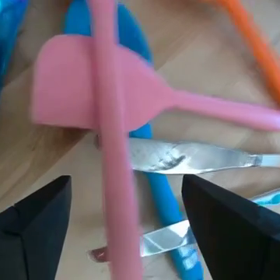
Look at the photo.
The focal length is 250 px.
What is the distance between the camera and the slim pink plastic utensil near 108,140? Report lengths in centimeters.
10.5
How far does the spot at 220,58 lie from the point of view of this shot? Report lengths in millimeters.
167
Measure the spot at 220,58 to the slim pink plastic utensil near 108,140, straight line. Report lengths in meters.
0.103
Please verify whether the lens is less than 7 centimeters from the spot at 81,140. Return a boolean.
False
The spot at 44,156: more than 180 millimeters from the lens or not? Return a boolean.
False
